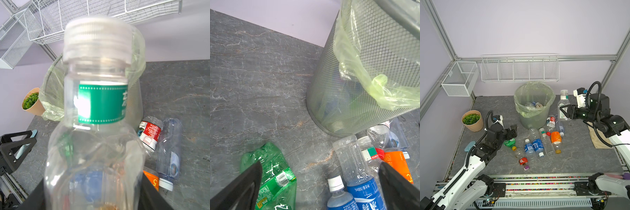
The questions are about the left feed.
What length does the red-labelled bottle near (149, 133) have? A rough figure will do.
approx. 9 cm

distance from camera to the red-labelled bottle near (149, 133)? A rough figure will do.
approx. 36 cm

